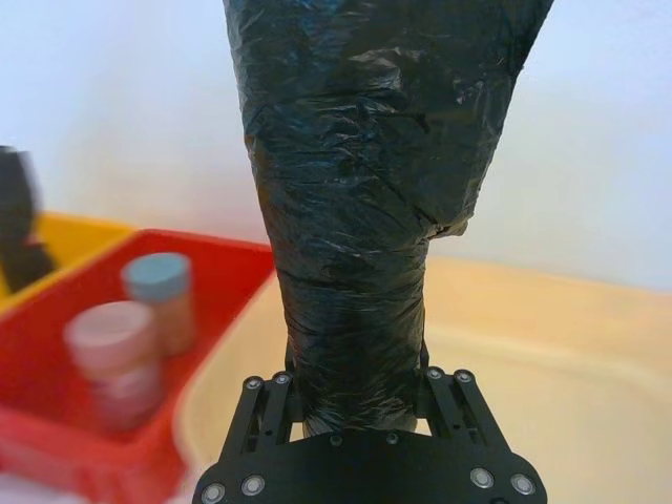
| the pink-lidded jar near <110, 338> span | 9.0 cm. |
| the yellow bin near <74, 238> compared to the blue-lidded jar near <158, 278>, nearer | The blue-lidded jar. |
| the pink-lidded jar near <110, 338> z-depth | 27.0 cm. |
